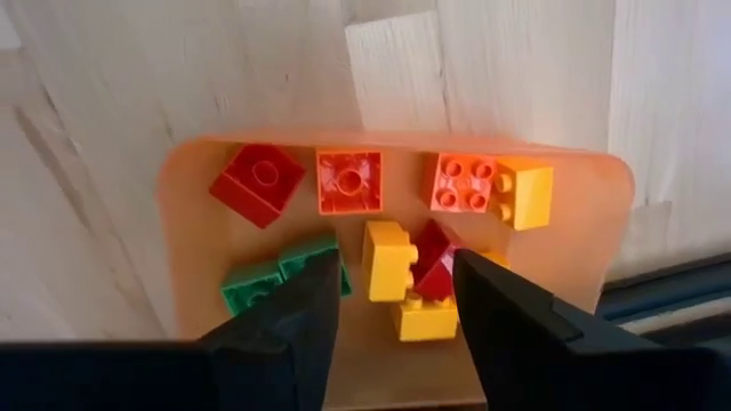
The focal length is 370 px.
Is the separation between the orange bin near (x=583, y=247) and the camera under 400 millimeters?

yes

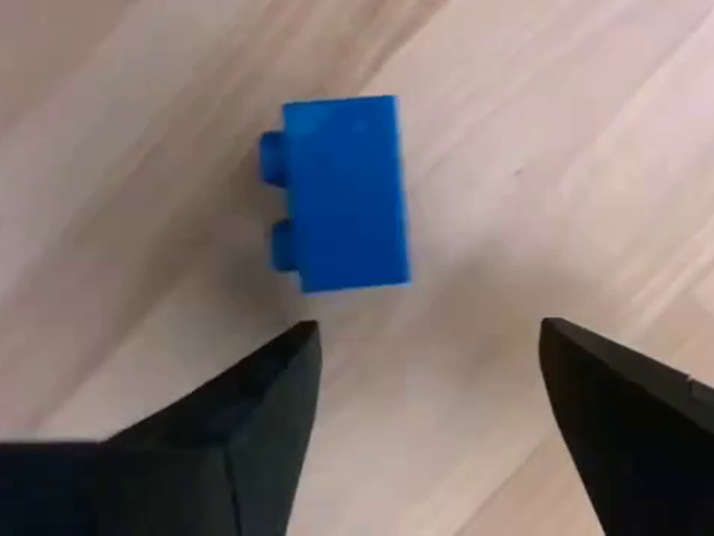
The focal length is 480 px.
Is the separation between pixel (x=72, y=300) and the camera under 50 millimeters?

no

